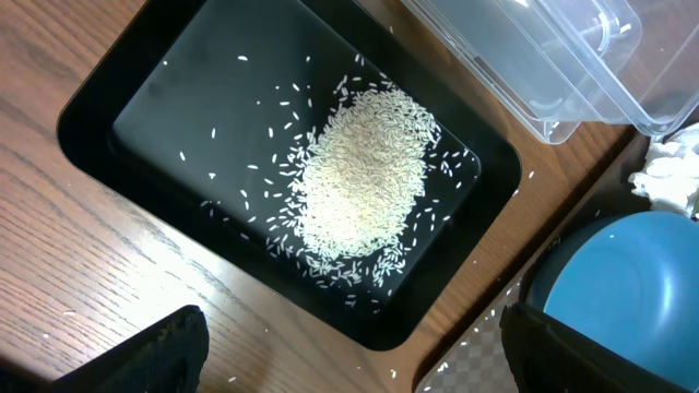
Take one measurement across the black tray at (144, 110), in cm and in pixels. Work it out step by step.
Actual size ≈ 27.4 cm
Opposite edges: (126, 28), (474, 246)
Size in the image = √((474 - 126)² + (246 - 28)²) = 411 px
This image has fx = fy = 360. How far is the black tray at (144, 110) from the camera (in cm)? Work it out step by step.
Depth = focal length × actual size / size in the image = 360 × 27.4 / 411 = 24.0 cm
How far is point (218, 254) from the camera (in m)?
0.239
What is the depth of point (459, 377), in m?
0.328
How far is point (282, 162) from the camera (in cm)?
26.8
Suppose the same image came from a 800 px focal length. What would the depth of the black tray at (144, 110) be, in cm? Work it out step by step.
Depth = focal length × actual size / size in the image = 800 × 27.4 / 411 = 53.3 cm
